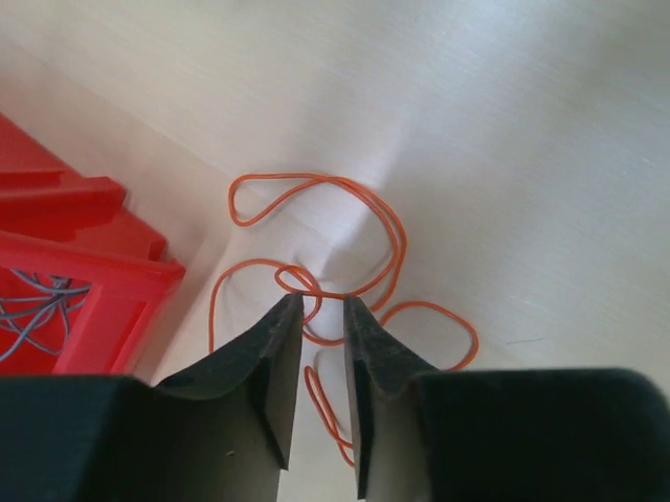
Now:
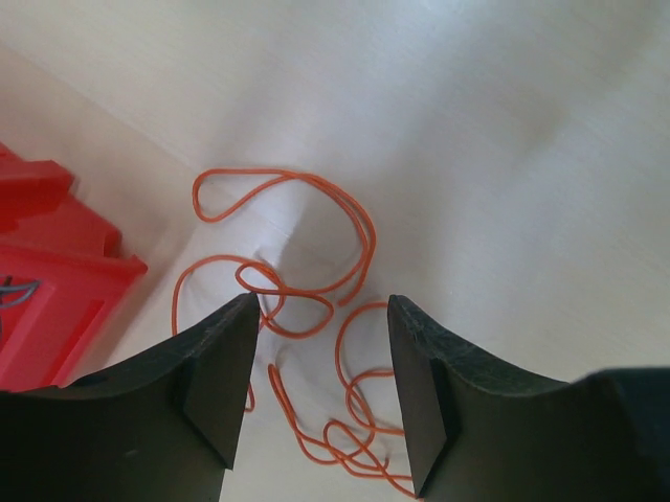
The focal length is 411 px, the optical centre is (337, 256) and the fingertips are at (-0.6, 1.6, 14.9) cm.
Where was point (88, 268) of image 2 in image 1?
[130, 270]
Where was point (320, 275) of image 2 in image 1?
[354, 276]
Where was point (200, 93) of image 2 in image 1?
[234, 105]
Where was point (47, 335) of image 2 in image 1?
[100, 333]
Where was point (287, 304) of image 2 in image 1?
[323, 306]
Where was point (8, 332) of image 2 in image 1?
[68, 332]
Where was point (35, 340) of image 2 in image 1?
[89, 338]
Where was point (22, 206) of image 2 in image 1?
[79, 217]
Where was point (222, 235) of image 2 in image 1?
[258, 239]
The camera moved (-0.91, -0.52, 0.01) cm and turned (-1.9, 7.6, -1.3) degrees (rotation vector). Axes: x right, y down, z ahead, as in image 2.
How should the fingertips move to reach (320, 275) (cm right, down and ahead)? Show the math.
Match in image 1: (354, 276)
Lens distortion: small
Corrected for the turn = (354, 276) rotated by (1.9, -7.6, 1.3) degrees = (299, 262)
Shift in x = 299 - 320 = -21 px
Pixels from centre = 299 - 337 = -38 px
Depth = (focal length * move right - pixels from centre * move ahead) / shift = (411 * (-0.91) - (-38) * 0.01) / (-21) = (-374.01 - (-0.38)) / (-21) = -373.63 / (-21) = 17.8 cm
Right of the camera = (x - centre x) * depth / focal length = (320 - 337) * 17.8 / 411 = -0.7 cm
Down from the camera = (y - centre y) * depth / focal length = (275 - 256) * 17.8 / 411 = 0.8 cm
Offset = (right, down, depth) - fingertips = (-0.7, 0.8, 17.8) - (-0.6, 1.6, 14.9) = (-0.1, -0.8, 2.9) cm
If I closed now, would that point be between the fingertips? no
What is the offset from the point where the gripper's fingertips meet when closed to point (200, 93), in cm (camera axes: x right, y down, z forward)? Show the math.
Match in image 1: (234, 105)
Lens distortion: small
Corrected for the turn = (234, 105) rotated by (1.9, -7.6, 1.3) degrees = (176, 79)
Shift in x = 176 - 200 = -24 px
Pixels from centre = 176 - 337 = -161 px
Depth = (focal length * move right - pixels from centre * move ahead) / shift = (411 * (-0.91) - (-161) * 0.01) / (-24) = (-374.01 - (-1.61)) / (-24) = -372.4 / (-24) = 15.5 cm
Right of the camera = (x - centre x) * depth / focal length = (200 - 337) * 15.5 / 411 = -5.2 cm
Down from the camera = (y - centre y) * depth / focal length = (93 - 256) * 15.5 / 411 = -6.1 cm
Offset = (right, down, depth) - fingertips = (-5.2, -6.1, 15.5) - (-0.6, 1.6, 14.9) = (-4.6, -7.7, 0.6) cm
If I closed now, would that point be between the fingertips? no
